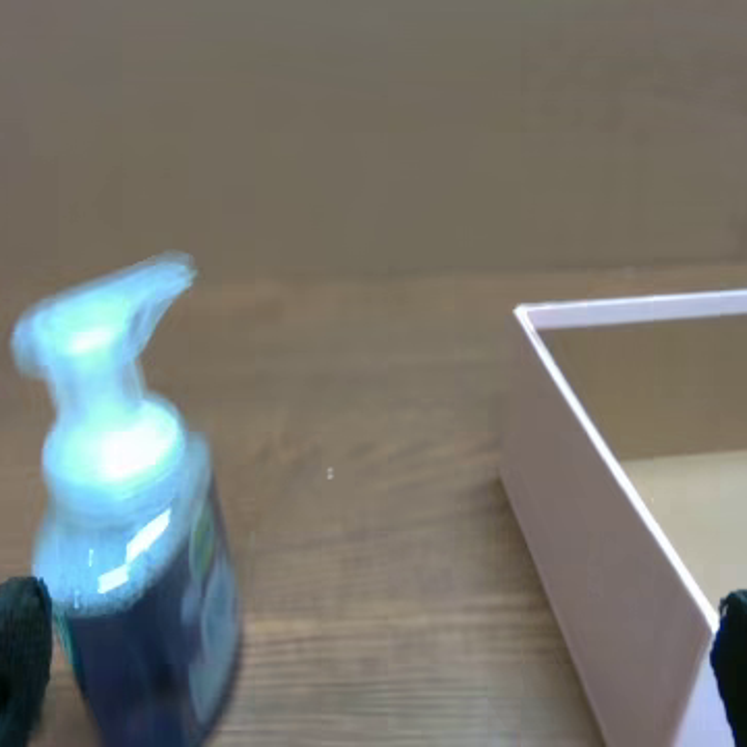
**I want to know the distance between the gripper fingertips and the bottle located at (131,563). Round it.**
around 13 centimetres

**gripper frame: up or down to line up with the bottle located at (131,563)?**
down

